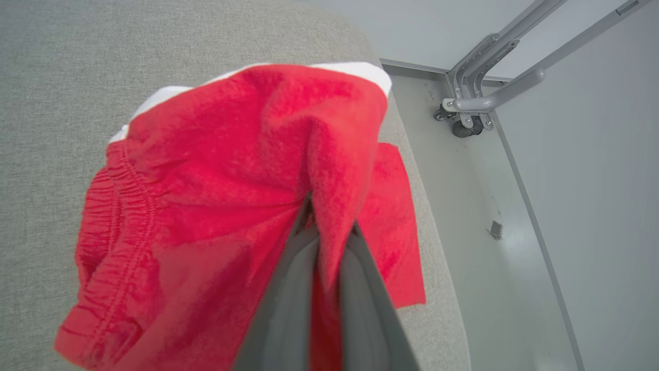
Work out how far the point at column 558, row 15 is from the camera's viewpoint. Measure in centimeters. Looks like 69 cm.
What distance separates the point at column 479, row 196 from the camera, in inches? About 31 in from the camera.
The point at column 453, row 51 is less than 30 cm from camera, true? No.
